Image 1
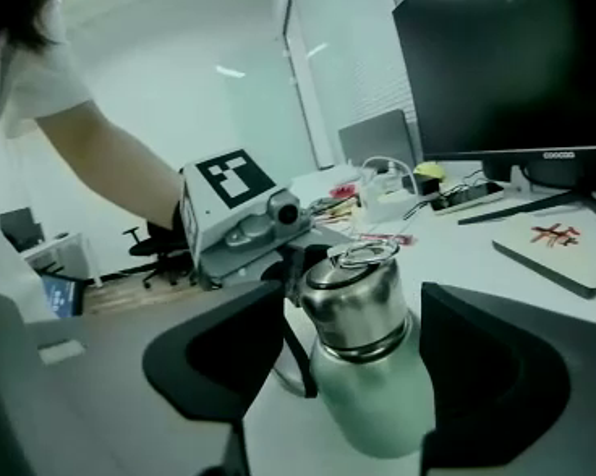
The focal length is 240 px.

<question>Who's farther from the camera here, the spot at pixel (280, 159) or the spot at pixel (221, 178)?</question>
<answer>spot at pixel (280, 159)</answer>
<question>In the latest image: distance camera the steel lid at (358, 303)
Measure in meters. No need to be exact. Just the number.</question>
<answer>0.1</answer>
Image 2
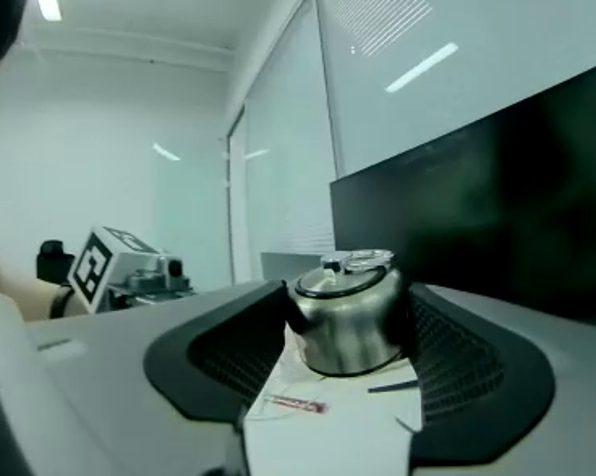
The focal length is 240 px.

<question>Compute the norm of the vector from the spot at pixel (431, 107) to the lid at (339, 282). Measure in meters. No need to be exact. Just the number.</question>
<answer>0.6</answer>
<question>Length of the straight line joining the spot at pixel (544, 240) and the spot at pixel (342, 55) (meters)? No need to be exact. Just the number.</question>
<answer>0.9</answer>
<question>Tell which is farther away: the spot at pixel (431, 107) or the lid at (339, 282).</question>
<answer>spot at pixel (431, 107)</answer>
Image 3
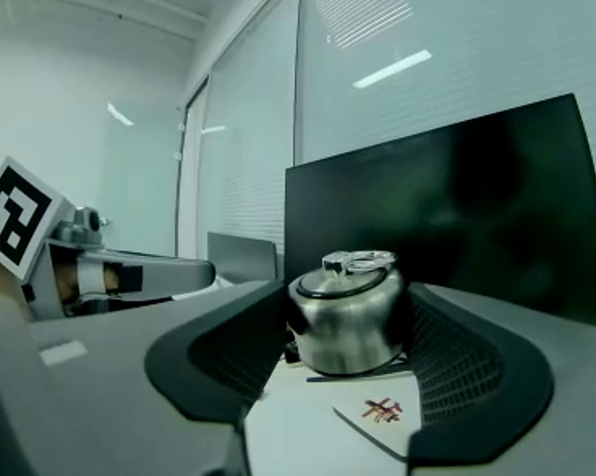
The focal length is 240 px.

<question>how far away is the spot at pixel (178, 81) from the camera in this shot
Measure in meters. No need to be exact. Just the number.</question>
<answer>2.4</answer>
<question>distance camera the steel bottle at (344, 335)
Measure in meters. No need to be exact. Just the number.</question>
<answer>0.1</answer>
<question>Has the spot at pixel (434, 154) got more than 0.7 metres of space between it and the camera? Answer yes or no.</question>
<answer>No.</answer>
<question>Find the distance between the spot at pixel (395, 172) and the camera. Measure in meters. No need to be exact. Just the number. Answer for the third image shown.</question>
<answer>0.4</answer>
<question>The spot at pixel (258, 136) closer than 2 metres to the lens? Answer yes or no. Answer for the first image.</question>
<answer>No.</answer>
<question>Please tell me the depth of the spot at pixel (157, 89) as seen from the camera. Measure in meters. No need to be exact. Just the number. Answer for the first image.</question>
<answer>2.3</answer>
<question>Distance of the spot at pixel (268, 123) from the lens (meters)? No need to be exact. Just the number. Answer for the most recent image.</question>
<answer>1.0</answer>
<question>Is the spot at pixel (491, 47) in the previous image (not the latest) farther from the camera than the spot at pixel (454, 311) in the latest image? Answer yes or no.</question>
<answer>Yes.</answer>
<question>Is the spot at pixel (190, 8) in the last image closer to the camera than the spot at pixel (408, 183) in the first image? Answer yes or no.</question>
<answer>No.</answer>
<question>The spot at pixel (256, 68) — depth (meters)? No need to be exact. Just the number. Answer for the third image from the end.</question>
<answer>2.3</answer>
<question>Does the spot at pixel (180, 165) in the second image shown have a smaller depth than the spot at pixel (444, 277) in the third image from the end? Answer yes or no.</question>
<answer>No.</answer>
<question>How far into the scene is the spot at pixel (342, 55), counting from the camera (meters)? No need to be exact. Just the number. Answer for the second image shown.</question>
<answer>0.8</answer>
